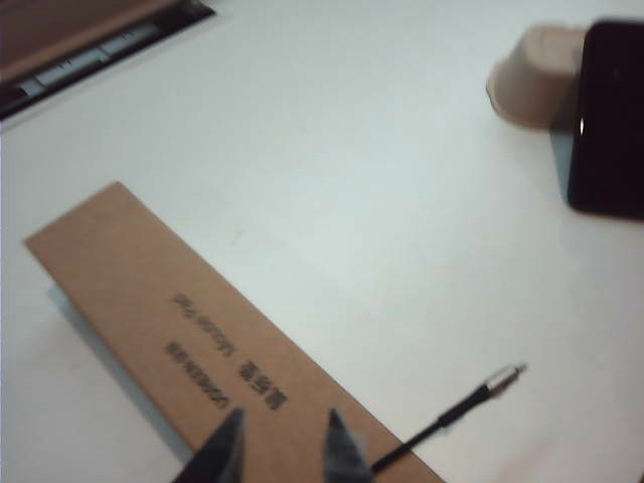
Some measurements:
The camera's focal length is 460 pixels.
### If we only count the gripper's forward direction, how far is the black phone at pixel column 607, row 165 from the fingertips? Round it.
0.28 m more.

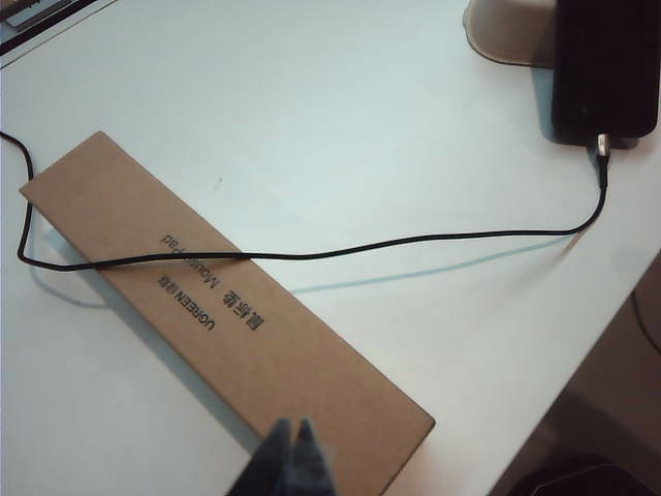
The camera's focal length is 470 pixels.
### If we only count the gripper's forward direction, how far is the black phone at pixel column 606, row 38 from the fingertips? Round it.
0.36 m more.

